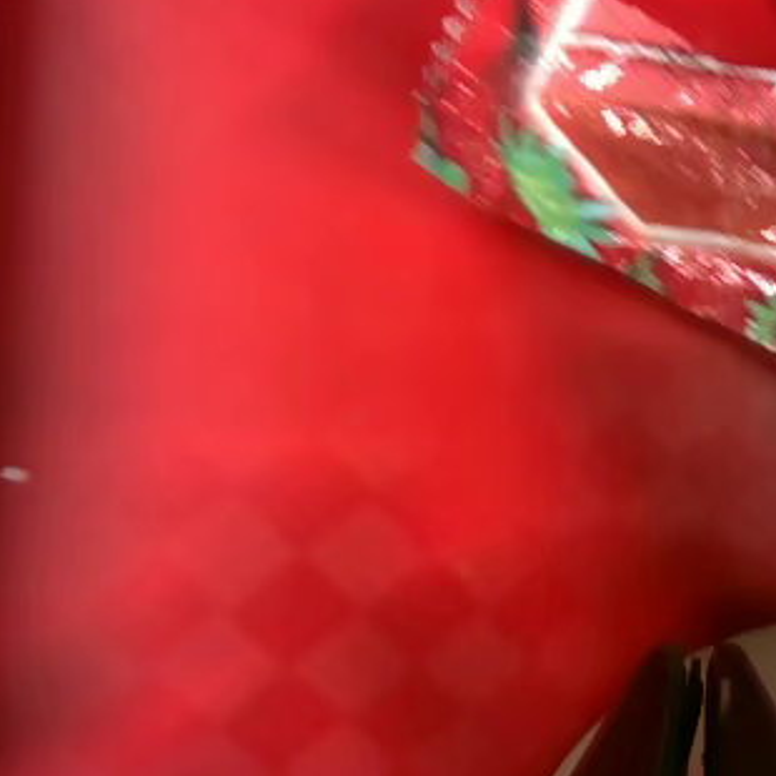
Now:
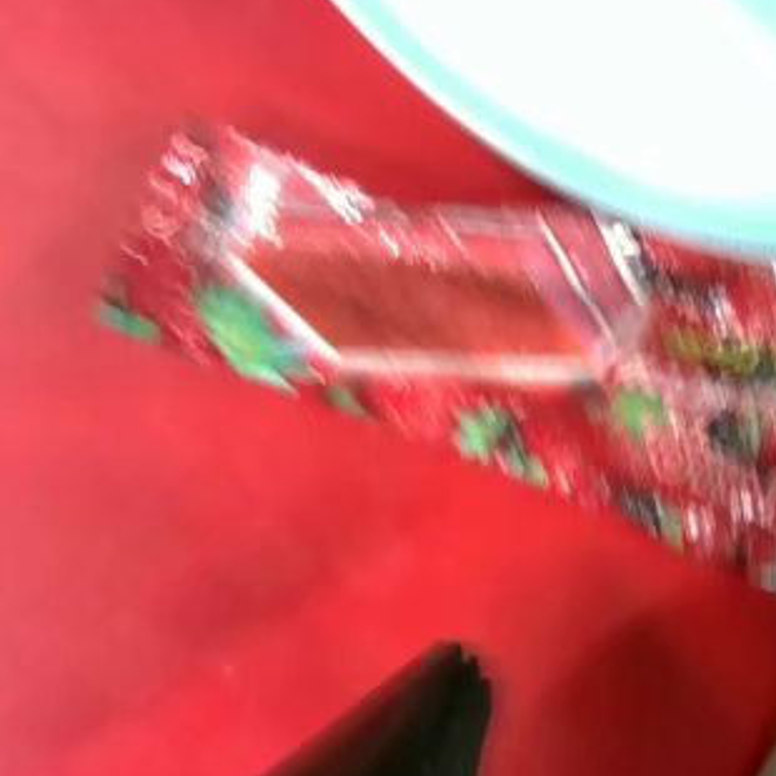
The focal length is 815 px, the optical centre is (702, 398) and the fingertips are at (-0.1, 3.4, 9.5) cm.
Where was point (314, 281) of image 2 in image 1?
[615, 139]
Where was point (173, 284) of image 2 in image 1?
[478, 126]
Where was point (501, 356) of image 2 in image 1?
out of view
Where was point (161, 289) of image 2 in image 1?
[466, 130]
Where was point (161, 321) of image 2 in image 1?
[468, 167]
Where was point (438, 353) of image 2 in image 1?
[732, 230]
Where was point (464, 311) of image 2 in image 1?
[759, 187]
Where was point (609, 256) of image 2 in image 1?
out of view
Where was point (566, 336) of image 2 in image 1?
out of view
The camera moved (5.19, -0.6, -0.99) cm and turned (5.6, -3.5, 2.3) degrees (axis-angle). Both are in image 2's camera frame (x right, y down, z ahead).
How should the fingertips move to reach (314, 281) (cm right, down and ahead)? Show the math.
Same point in image 1: (615, 139)
Lens distortion: small
Corrected for the turn = (615, 139) rotated by (-5.6, 3.5, -2.3) degrees = (658, 228)
Disparity in x = 658 - 314 = 344 px
Pixels from centre = 658 - 702 = -44 px
Depth = (focal length * move right - pixels from centre * move ahead) / disparity = (815 * 5.19 - (-44) * (-0.99)) / 344 = (4229.85 - 43.56) / 344 = 4186.29 / 344 = 12.2 cm
Right of the camera = (x - centre x) * depth / focal length = (314 - 702) * 12.2 / 815 = -5.8 cm
Down from the camera = (y - centre y) * depth / focal length = (281 - 398) * 12.2 / 815 = -1.8 cm
Offset = (right, down, depth) - fingertips = (-5.8, -1.8, 12.2) - (-0.1, 3.4, 9.5) = (-5.7, -5.2, 2.7) cm
Would the fingertips close on that exact spot? no
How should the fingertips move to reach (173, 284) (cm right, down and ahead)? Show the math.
Same point in image 1: (478, 126)
Lens distortion: small
Corrected for the turn = (478, 126) rotated by (-5.6, 3.5, -2.3) degrees = (527, 223)
Disparity in x = 527 - 173 = 354 px
Pixels from centre = 527 - 702 = -175 px
Depth = (focal length * move right - pixels from centre * move ahead) / disparity = (815 * 5.19 - (-175) * (-0.99)) / 354 = (4229.85 - 173.25) / 354 = 4056.6 / 354 = 11.5 cm
Right of the camera = (x - centre x) * depth / focal length = (173 - 702) * 11.5 / 815 = -7.5 cm
Down from the camera = (y - centre y) * depth / focal length = (284 - 398) * 11.5 / 815 = -1.6 cm
Offset = (right, down, depth) - fingertips = (-7.5, -1.6, 11.5) - (-0.1, 3.4, 9.5) = (-7.4, -5.0, 2.0) cm
Would the fingertips close on that exact spot? no
